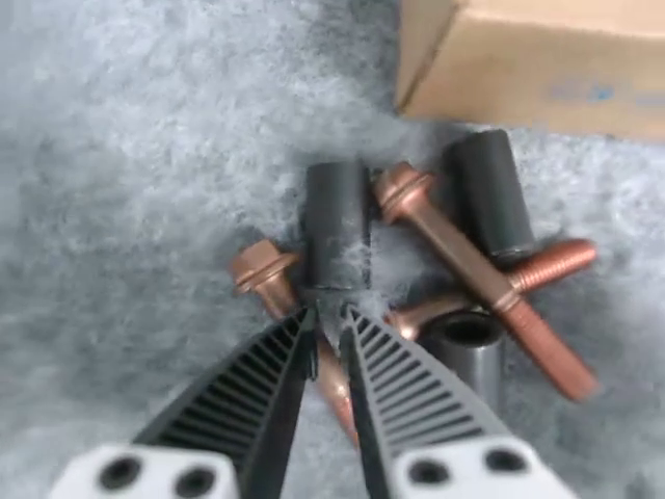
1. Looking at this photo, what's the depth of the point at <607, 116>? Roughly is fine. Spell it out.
thirteen centimetres
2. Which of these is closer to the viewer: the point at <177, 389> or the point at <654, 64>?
the point at <654, 64>
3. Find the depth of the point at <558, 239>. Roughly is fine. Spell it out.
fourteen centimetres
